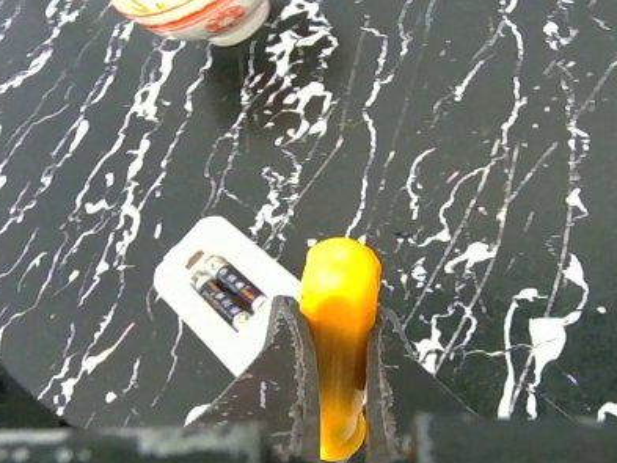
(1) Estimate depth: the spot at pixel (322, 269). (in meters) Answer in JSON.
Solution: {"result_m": 0.119}
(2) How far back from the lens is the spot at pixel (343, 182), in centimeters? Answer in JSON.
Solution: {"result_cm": 31.3}
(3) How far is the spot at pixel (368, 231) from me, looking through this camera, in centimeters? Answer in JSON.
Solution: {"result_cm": 29.2}
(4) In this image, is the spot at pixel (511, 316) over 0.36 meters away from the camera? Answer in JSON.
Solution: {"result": false}
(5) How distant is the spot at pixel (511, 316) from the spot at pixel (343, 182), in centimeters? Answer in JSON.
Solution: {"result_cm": 11.4}
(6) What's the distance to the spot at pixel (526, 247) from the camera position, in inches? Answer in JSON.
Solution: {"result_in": 9.9}
